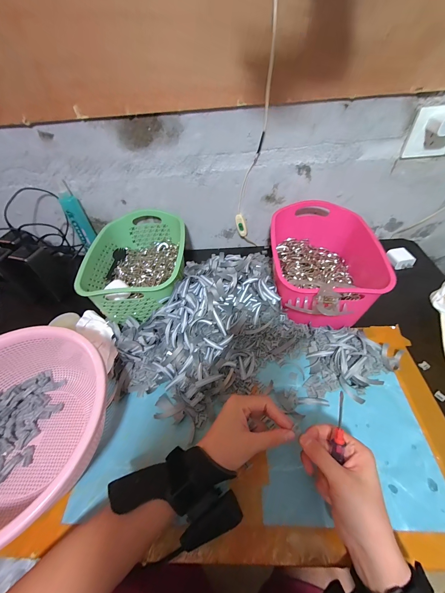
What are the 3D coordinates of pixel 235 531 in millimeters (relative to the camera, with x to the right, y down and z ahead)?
(16, 285, 306)

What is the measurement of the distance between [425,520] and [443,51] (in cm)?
67.5

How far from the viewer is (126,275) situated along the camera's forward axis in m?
0.570

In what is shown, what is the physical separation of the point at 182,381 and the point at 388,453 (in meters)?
0.317

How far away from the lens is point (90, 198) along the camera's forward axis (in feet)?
1.988

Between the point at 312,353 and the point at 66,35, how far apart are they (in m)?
0.646

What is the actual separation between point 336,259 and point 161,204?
0.441m

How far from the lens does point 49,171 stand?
0.549 m

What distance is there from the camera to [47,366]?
0.462 m

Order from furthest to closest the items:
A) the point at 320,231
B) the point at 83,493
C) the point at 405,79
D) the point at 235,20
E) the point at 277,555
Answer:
the point at 320,231, the point at 405,79, the point at 235,20, the point at 83,493, the point at 277,555

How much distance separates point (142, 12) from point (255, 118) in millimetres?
227

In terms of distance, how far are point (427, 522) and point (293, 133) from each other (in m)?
0.631

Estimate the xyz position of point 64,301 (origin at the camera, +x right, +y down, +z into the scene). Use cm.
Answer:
(-38.4, 1.3, 61.5)

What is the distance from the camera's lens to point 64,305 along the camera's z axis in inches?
24.13

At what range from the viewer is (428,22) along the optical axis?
0.379 meters

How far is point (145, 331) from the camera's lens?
48.4cm

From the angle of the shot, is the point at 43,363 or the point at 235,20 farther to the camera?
the point at 43,363

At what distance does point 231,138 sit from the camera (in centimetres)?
50.9

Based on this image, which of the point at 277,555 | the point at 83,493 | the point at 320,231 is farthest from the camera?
the point at 320,231

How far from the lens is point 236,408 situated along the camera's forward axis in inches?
12.18

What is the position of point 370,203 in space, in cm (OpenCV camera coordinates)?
(35.7, -22.4, 60.9)

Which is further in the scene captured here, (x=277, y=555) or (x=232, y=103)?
(x=232, y=103)
